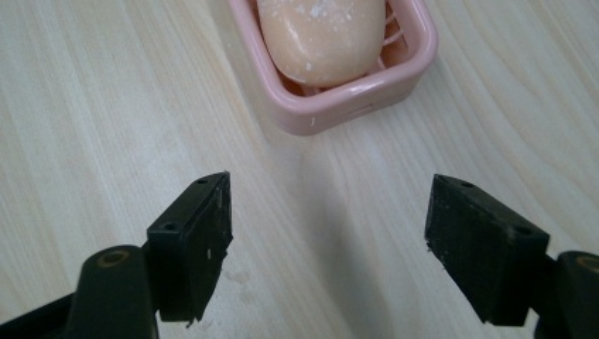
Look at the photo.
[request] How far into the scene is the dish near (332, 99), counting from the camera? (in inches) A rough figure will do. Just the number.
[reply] 5
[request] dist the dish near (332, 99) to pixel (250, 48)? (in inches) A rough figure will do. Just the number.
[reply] 2
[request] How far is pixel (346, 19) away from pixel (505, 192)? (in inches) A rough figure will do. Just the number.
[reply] 5
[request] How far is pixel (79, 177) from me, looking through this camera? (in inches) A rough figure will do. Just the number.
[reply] 6
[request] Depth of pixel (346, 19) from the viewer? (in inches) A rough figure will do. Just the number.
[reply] 5
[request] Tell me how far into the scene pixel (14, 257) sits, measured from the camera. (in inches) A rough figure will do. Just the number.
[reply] 6
